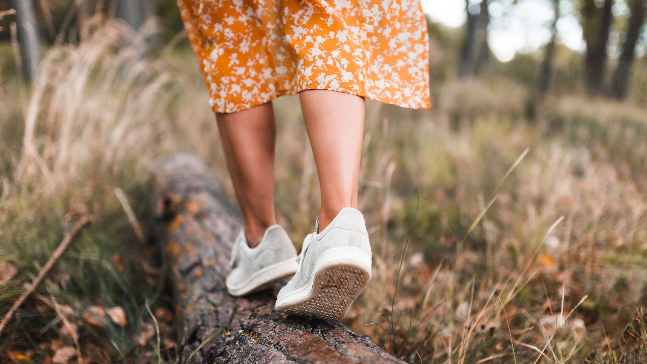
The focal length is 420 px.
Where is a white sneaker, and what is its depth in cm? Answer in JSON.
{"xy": [329, 269], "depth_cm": 65.5}
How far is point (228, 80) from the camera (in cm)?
84.1
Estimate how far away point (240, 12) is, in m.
0.821
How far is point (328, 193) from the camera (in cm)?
73.7
